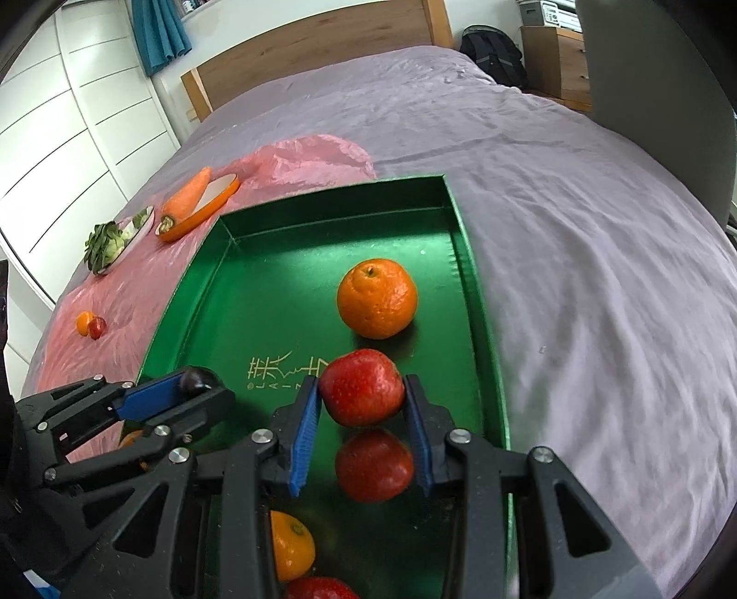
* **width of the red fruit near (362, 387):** 3 cm
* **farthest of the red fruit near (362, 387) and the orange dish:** the orange dish
